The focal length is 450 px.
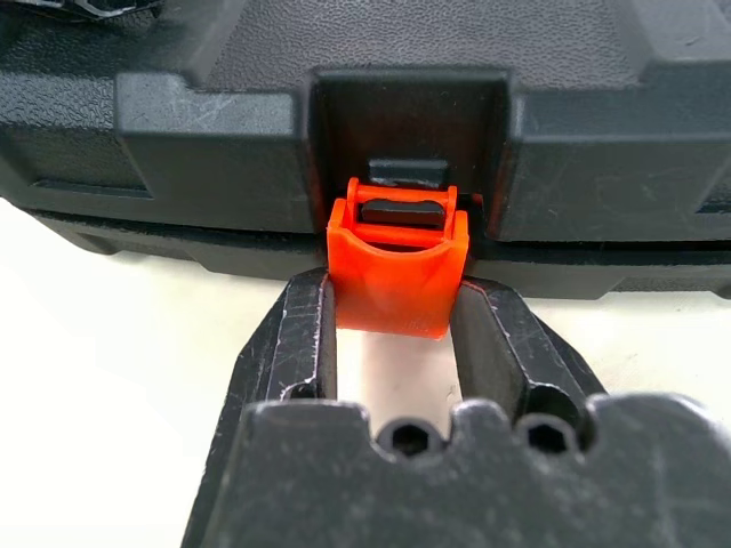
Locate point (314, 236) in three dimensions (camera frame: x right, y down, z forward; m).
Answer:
(-0.010, -0.007, 0.100)

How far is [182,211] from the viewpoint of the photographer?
0.096m

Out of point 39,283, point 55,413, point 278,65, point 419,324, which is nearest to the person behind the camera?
point 278,65

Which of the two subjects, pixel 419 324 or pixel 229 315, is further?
pixel 229 315

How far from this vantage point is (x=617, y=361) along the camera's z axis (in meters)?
0.117

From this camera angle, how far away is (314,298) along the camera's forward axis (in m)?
0.081

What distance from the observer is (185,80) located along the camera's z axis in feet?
0.266

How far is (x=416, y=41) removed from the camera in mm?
83

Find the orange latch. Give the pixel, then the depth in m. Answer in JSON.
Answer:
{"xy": [398, 268], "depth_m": 0.087}

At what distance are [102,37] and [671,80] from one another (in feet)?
0.351

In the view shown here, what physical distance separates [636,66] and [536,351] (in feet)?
0.165

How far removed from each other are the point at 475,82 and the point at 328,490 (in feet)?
0.213

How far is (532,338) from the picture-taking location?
0.231 feet

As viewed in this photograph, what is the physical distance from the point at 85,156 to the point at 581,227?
98 millimetres

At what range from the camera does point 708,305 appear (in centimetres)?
12.3

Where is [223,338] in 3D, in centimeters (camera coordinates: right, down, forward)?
(-4.0, 2.0, 13.1)

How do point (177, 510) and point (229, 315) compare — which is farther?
point (229, 315)

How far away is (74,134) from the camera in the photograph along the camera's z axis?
8.5cm
